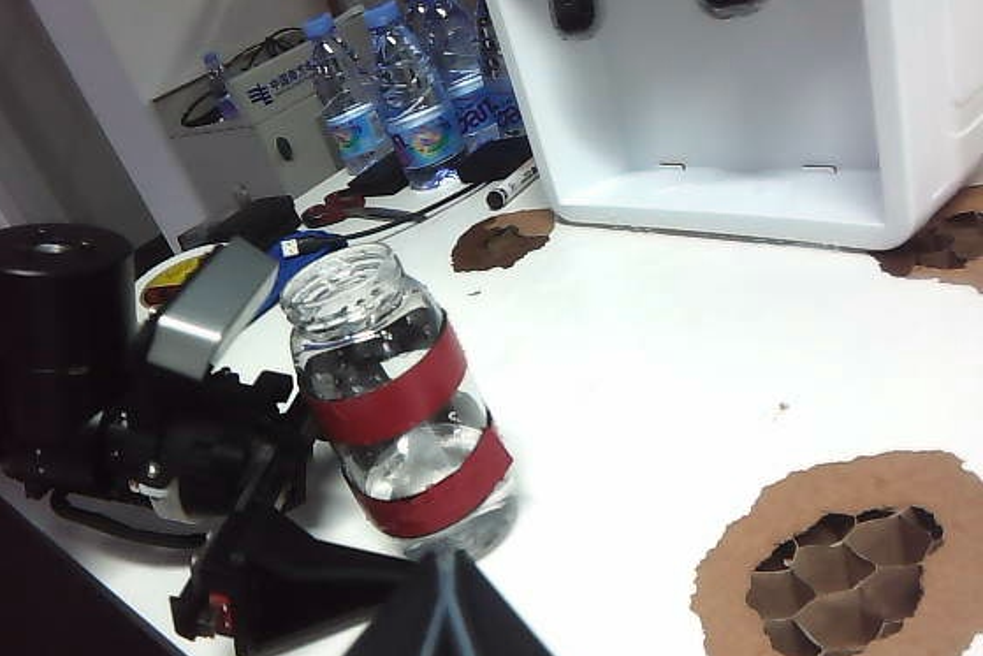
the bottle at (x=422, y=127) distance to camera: 0.744 m
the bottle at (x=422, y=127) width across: 0.059 m
